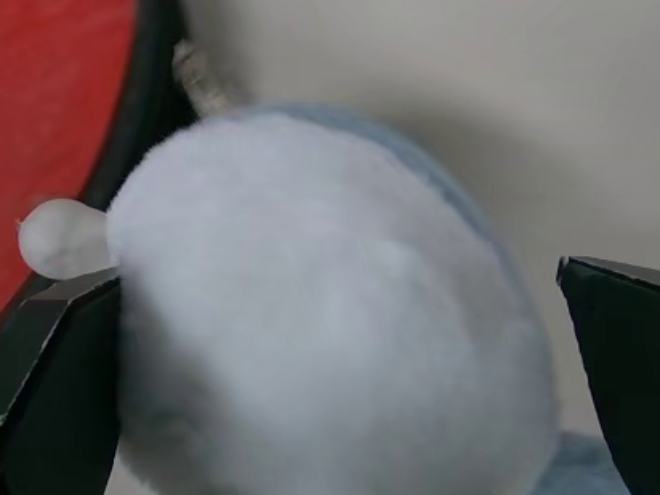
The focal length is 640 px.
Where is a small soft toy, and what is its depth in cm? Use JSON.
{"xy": [338, 404], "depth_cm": 7.9}
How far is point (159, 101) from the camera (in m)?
0.14
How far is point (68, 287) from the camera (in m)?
0.09
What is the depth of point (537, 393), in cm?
8.2
